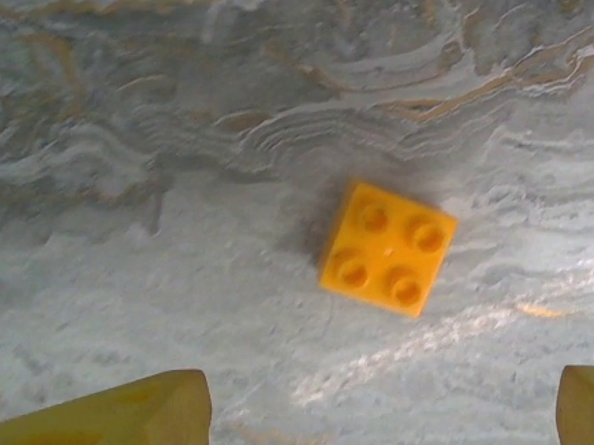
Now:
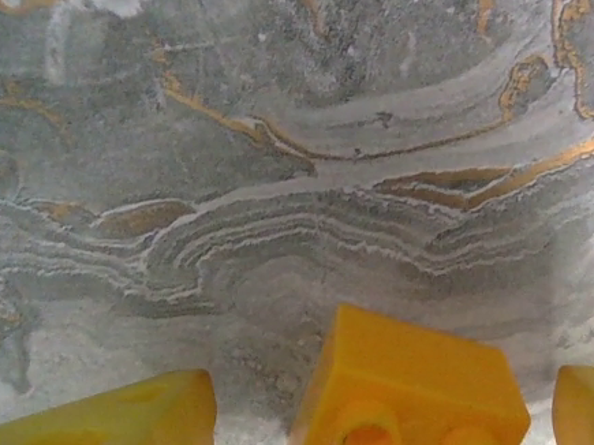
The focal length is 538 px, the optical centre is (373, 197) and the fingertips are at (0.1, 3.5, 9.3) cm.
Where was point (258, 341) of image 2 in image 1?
[302, 200]
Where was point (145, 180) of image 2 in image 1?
[247, 99]
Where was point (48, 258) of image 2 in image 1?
[184, 144]
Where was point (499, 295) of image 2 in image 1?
[439, 173]
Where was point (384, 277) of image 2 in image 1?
[376, 160]
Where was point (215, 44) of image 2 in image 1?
[294, 27]
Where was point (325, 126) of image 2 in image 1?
[348, 72]
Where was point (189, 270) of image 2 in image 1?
[266, 153]
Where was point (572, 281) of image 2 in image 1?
[479, 166]
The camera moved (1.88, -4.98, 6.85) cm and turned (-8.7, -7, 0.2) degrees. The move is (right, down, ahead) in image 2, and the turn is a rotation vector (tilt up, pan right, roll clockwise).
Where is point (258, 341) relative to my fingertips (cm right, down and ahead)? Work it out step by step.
In image 1: (302, 200)
Lens distortion: small
Without the rotation = (302, 200) rotated by (8.7, 7, -0.2) degrees = (368, 118)
Disparity in y = 118 - 341 = -223 px
Pixels from centre = 118 - 197 = -79 px
Depth = (focal length * move down - pixels from centre * move ahead) / disparity = (538 * (-4.98) - (-79) * 6.85) / (-223) = (-2679.24 - (-541.15)) / (-223) = -2138.09 / (-223) = 9.6 cm
Right of the camera = (x - centre x) * depth / focal length = (258 - 373) * 9.6 / 538 = -2.1 cm
Down from the camera = (y - centre y) * depth / focal length = (341 - 197) * 9.6 / 538 = 2.6 cm
From the fingertips = (right, down, depth) - fingertips = (-2.1, 2.6, 9.6) - (0.1, 3.5, 9.3) = (-2.2, -0.9, 0.3) cm
Between the fingers? maybe
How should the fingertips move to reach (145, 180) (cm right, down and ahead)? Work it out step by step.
In image 1: (247, 99)
Lens distortion: small
Without the rotation = (247, 99) rotated by (8.7, 7, -0.2) degrees = (311, 15)
Disparity in x = 311 - 145 = 166 px
Pixels from centre = 311 - 373 = -62 px
Depth = (focal length * move right - pixels from centre * move ahead) / disparity = (538 * 1.88 - (-62) * 6.85) / 166 = (1011.44 - (-424.7)) / 166 = 1436.14 / 166 = 8.7 cm
Right of the camera = (x - centre x) * depth / focal length = (145 - 373) * 8.7 / 538 = -3.7 cm
Down from the camera = (y - centre y) * depth / focal length = (180 - 197) * 8.7 / 538 = -0.3 cm
From the fingertips = (right, down, depth) - fingertips = (-3.7, -0.3, 8.7) - (0.1, 3.5, 9.3) = (-3.8, -3.8, -0.6) cm
Between the fingers? no
